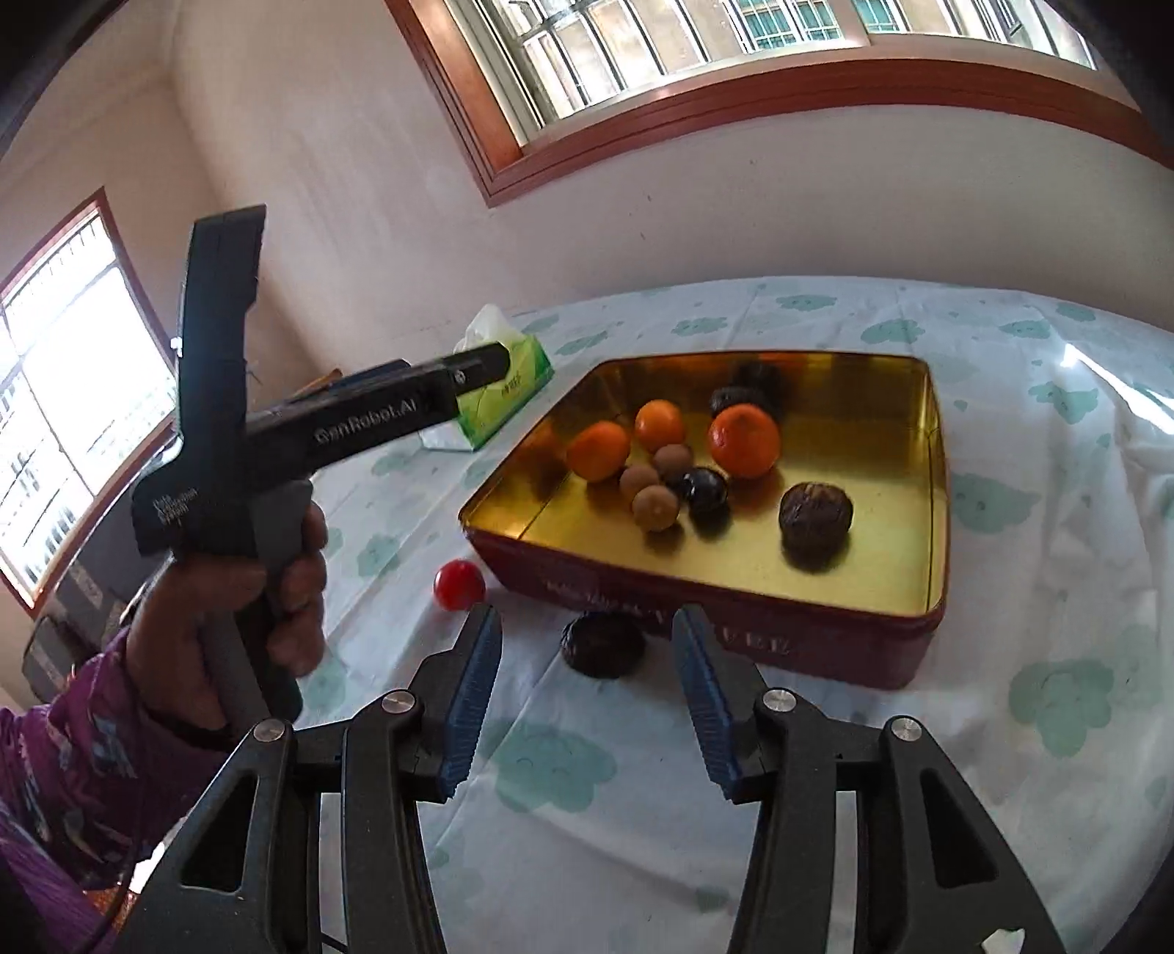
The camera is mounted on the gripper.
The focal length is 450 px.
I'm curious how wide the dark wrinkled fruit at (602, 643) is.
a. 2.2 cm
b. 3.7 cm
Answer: b
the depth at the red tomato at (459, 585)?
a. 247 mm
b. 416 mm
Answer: a
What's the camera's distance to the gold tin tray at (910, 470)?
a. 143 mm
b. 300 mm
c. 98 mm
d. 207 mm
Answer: d
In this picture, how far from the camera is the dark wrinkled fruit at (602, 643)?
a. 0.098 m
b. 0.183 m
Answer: b
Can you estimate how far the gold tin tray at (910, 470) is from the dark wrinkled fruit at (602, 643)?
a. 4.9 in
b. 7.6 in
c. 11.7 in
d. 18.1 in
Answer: b
